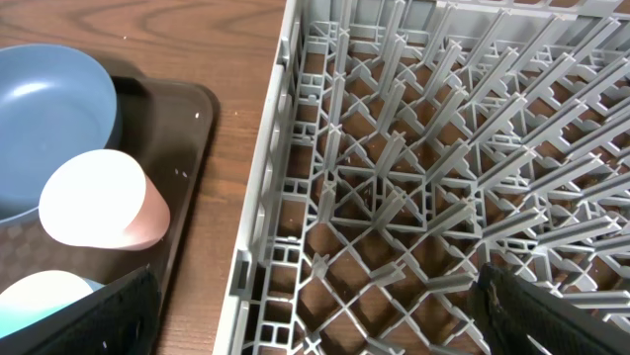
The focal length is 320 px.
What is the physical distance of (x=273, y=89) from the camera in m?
0.264

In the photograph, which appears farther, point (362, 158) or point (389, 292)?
point (362, 158)

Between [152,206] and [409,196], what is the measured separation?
0.233m

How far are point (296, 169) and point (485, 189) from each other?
192 mm

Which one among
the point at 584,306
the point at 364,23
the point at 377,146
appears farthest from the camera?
the point at 364,23

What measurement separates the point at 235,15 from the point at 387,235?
0.352m

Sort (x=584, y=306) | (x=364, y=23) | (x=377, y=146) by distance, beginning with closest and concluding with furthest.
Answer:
(x=584, y=306), (x=377, y=146), (x=364, y=23)

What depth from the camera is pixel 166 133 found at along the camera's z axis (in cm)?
35.7

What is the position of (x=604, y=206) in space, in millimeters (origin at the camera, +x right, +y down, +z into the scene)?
(290, 29, 321)

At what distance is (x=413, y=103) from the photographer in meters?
0.363

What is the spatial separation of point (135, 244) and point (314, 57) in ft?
0.940

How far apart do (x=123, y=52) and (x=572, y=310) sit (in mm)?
486

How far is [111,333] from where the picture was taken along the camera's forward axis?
7.5cm

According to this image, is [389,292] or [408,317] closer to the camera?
[408,317]

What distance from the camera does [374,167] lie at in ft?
1.074

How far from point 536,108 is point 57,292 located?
0.490m

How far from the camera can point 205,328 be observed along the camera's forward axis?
283 millimetres

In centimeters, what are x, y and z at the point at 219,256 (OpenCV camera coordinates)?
(-9.2, 7.6, 30.8)

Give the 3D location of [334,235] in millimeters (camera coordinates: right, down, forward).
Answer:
(19, 56, 312)

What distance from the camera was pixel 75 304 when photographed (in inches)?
2.71

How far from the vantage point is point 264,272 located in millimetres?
290

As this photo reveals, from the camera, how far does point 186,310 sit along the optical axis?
0.944 ft

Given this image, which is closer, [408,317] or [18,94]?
[408,317]
